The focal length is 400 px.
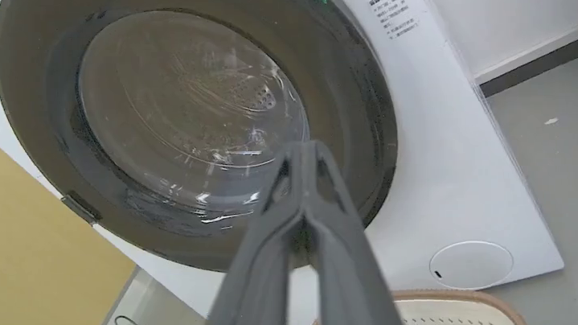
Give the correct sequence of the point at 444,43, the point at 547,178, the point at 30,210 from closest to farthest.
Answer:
the point at 444,43
the point at 547,178
the point at 30,210

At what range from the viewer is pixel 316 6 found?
0.33m

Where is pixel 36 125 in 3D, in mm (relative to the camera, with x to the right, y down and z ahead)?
(-325, -48, 510)

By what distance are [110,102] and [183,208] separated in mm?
185

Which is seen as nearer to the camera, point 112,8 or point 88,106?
point 112,8

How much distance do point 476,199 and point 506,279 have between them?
0.17m

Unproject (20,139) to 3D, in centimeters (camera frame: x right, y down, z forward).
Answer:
(-35.5, -3.1, 52.5)

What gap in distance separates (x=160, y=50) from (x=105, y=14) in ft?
0.26

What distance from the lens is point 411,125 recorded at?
0.44 metres

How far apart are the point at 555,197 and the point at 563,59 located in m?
0.38

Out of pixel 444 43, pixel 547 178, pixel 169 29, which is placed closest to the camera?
pixel 444 43

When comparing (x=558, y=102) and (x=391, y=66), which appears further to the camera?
(x=558, y=102)

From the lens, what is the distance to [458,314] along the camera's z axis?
50.8 centimetres

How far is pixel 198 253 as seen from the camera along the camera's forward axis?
608 mm

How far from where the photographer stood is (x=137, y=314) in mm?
1268

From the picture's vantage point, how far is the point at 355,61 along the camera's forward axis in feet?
1.18

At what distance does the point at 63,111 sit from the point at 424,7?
1.478ft

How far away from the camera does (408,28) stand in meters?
0.37

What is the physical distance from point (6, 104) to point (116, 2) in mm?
221

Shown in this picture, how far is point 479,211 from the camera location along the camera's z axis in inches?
19.96

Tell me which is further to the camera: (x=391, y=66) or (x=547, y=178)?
(x=547, y=178)

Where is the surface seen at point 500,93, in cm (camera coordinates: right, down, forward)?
(50.9, -16.5, 92.6)

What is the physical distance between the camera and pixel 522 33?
2.687 ft
